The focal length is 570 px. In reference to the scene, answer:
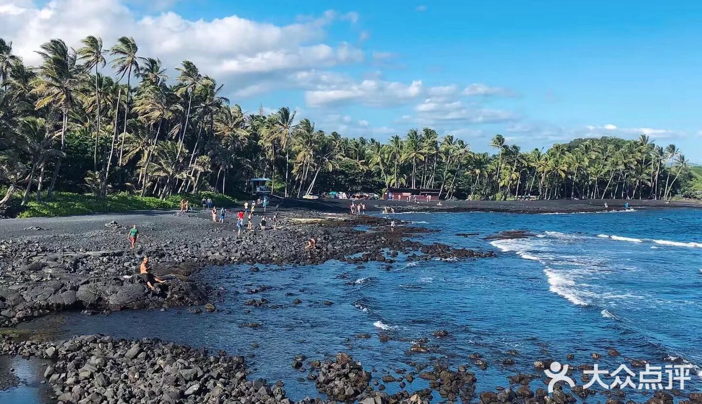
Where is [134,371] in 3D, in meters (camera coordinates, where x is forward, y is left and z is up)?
(14.34, 5.49, -4.28)

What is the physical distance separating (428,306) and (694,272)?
21.1 metres

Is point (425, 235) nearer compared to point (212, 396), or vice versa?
point (212, 396)

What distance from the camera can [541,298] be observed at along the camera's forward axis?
26.4 meters

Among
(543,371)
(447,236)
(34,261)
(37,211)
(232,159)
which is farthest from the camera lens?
(232,159)

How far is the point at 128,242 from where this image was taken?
34.6 m

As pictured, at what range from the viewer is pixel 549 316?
23.0 metres

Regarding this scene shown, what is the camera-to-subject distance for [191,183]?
7256 centimetres

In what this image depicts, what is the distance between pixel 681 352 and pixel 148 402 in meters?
16.5

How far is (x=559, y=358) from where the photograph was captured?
57.6ft

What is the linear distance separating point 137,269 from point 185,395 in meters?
13.7

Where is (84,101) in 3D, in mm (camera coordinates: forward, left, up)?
(60062, 28236, 10710)

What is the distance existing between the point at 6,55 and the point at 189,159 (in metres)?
24.3

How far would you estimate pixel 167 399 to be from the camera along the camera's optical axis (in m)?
12.8

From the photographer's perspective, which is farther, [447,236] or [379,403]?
[447,236]

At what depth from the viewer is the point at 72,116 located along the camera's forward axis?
5769 centimetres

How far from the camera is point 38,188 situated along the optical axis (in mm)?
47781

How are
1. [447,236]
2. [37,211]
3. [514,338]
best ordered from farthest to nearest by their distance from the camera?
[447,236], [37,211], [514,338]

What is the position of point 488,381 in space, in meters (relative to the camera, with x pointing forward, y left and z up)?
(15.45, -3.76, -4.90)

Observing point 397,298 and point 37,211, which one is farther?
point 37,211

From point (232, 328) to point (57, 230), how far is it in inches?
911

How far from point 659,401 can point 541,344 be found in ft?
16.4

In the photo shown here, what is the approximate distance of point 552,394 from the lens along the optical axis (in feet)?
47.0
